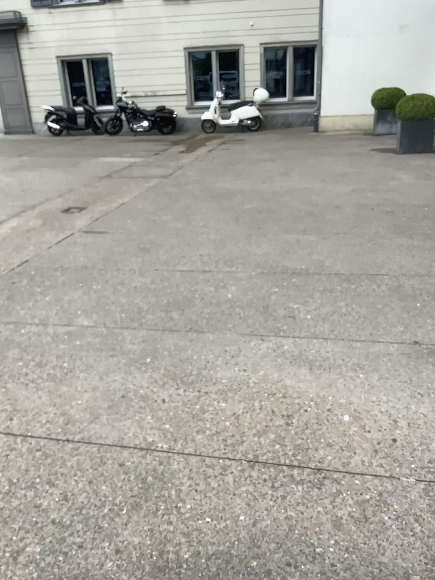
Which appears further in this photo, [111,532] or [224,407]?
[224,407]

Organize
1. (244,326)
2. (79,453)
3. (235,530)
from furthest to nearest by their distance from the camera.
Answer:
(244,326) > (79,453) > (235,530)

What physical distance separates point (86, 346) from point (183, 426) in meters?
1.08

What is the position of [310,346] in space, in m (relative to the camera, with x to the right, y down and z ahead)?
(0.57, 0.39, 2.96)

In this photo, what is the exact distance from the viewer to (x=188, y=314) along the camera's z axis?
3.47 m

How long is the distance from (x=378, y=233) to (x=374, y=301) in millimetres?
1688

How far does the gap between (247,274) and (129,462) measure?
2266mm

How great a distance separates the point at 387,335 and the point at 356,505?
139 cm

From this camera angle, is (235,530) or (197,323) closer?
(235,530)

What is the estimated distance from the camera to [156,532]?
70.7 inches

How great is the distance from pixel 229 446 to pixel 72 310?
6.37 ft

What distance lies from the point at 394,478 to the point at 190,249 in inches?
127

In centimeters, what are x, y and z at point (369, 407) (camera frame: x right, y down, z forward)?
(75, 61, 237)

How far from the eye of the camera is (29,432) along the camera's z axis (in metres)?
2.36

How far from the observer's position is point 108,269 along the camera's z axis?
4426 mm

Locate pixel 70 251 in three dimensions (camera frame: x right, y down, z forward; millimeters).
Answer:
(-1501, -330, 4969)

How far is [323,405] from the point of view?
242 centimetres

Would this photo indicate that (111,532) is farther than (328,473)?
No

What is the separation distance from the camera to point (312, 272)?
4.09 meters

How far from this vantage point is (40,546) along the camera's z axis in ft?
5.85

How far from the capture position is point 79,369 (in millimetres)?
2885

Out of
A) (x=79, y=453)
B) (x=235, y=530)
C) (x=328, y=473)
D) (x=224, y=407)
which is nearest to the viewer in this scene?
(x=235, y=530)

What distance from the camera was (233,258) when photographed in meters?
4.51
